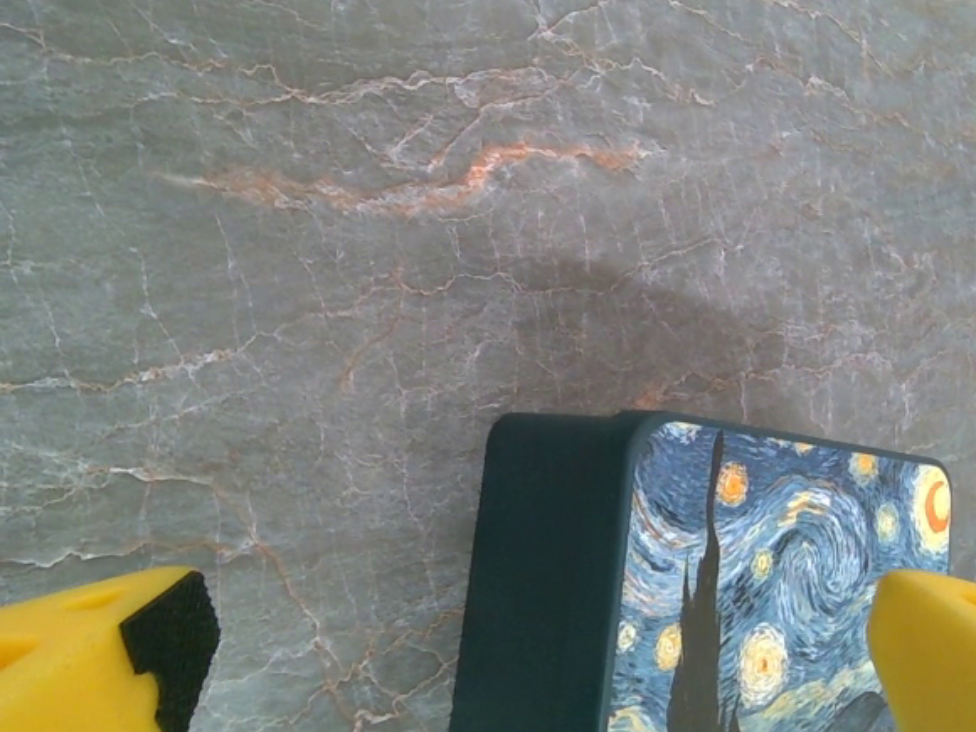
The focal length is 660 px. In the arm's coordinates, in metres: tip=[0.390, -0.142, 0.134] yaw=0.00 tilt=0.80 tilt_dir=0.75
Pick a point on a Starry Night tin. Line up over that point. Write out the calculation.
Starry Night tin: at (675, 571)
Where the gripper would land: (291, 498)
Gap right in the picture ~ 0.076 m
Gap up in the picture ~ -0.017 m
Picture right, in the arm's axes = (cos(yaw), sin(yaw)) = (cos(0.00), sin(0.00)) = (1.000, 0.000)
Picture up, in the arm's axes = (-sin(yaw), cos(yaw)) = (0.000, 1.000)
Move = gap right * picture right + gap up * picture up = 0.076 * (1.000, 0.000) + (-0.017) * (0.000, 1.000) = (0.076, -0.017) m
New position = tip + move = (0.390, -0.142) + (0.076, -0.017) = (0.466, -0.159) m
Distance to move = sqrt(0.076**2 + (-0.017)**2) = 0.078 m
Lined up before the move (within 0.02 m)? 0.078 >= 0.02, so no
